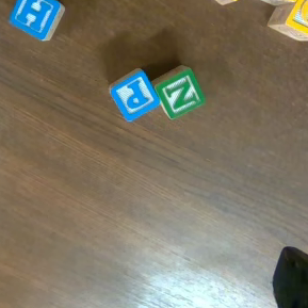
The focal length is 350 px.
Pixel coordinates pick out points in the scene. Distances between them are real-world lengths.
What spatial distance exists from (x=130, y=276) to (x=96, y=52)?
22.4 cm

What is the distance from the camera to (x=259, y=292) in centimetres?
38.0

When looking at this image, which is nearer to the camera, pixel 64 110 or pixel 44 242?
pixel 64 110

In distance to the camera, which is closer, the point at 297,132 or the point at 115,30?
the point at 115,30

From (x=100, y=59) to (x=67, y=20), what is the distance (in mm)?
41

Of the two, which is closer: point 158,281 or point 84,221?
point 84,221

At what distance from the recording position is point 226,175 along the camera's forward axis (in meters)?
0.334

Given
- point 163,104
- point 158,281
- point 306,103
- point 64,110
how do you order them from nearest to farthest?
point 163,104 < point 64,110 < point 306,103 < point 158,281

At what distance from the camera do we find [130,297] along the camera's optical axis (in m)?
0.367

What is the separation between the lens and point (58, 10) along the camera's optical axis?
24.3 centimetres

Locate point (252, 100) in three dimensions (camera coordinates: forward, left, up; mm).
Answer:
(315, -81, 45)

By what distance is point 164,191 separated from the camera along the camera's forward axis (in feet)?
1.090

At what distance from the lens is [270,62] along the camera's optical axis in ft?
1.006

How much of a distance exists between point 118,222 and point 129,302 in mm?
96

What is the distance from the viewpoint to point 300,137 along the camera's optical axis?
1.086 feet

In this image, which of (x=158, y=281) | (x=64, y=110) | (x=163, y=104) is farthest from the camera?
(x=158, y=281)

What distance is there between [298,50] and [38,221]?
273mm

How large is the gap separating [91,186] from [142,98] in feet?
0.336

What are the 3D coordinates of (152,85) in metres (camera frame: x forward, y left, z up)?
(0.273, 0.003, 0.053)

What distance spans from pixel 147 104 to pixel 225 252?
0.178 metres

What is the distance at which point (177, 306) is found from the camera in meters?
0.376

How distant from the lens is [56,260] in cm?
34.3

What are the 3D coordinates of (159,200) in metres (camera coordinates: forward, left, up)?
(0.334, -0.003, -0.043)
